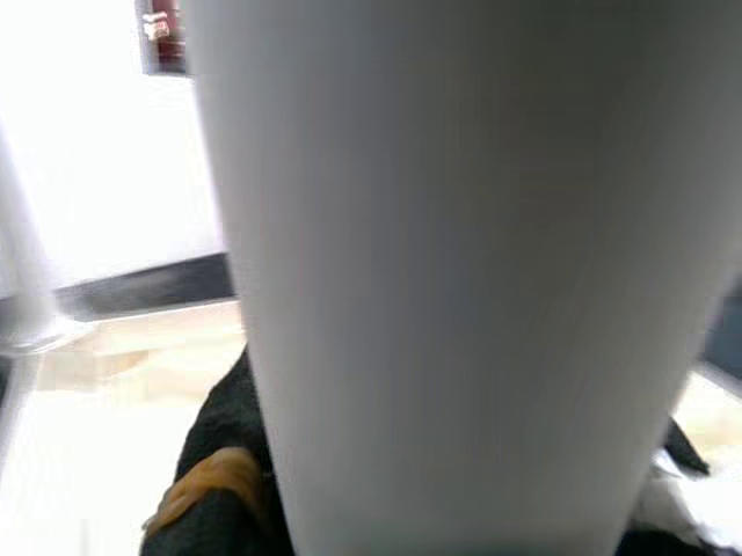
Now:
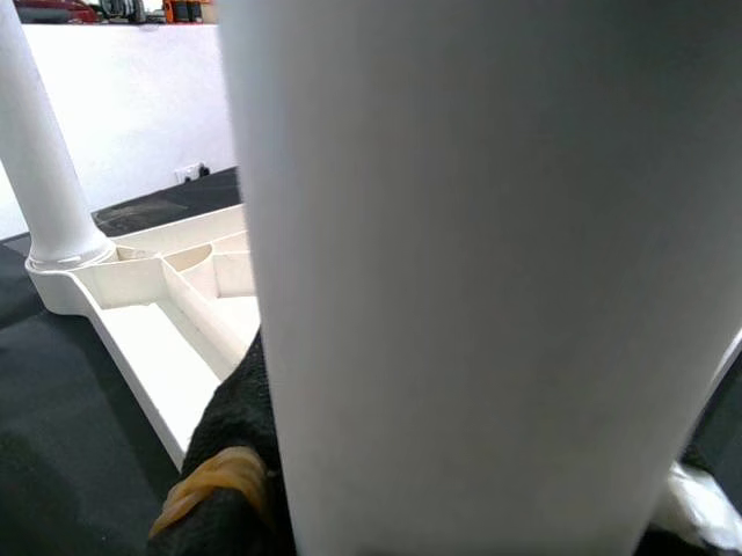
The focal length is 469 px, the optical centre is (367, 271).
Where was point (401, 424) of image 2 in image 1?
out of view
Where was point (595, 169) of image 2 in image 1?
out of view
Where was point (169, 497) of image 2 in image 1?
on the gripper
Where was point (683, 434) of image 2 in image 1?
on the gripper
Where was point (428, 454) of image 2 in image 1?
out of view
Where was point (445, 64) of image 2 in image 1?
out of view
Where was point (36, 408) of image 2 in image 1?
out of view
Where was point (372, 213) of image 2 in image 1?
out of view
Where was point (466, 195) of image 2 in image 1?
out of view
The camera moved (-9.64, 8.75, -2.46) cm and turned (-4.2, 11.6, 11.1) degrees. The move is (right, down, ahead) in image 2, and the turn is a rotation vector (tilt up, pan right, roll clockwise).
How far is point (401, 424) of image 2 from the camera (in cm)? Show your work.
Same point in image 1: out of view, so can't triangulate
Depth by eye ≈ 5.5 cm
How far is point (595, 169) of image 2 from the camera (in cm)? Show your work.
Same point in image 1: out of view, so can't triangulate
Depth by eye ≈ 4.2 cm
